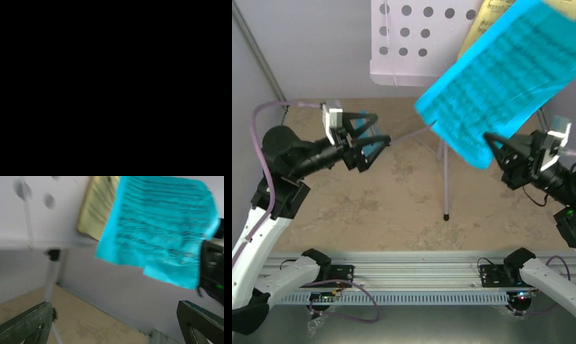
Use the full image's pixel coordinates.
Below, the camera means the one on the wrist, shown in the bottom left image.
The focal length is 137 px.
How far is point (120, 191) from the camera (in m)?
0.271
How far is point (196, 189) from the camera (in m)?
0.299
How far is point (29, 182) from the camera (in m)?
0.169
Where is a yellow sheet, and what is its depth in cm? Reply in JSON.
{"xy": [96, 207], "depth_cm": 32.1}
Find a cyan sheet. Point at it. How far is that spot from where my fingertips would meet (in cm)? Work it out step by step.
Where the fingertips would meet: pixel (114, 308), depth: about 9.5 cm
Cyan sheet: pixel (161, 228), depth: about 23.5 cm
Ahead = object depth - fingertip depth = 23.5 - 9.5 = 14.0 cm
Right of the fingertips: about 8.3 cm
Down from the fingertips: about -8.8 cm
Straight-line distance = sqrt(ahead^2 + right^2 + down^2) = sqrt(14.0^2 + 8.3^2 + (-8.8)^2) = 18.5 cm
